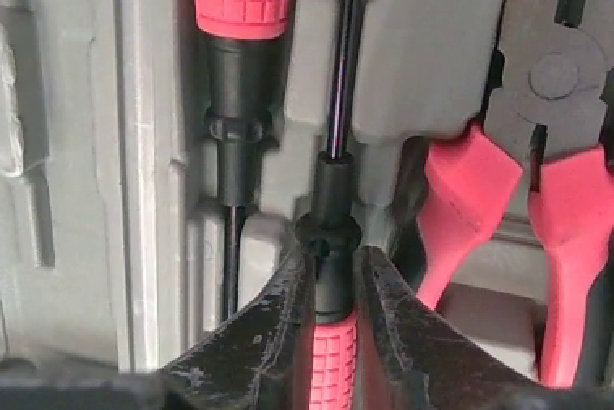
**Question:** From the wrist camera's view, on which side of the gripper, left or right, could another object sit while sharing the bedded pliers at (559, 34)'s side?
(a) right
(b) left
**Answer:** a

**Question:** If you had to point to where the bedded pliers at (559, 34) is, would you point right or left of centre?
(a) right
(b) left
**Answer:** a

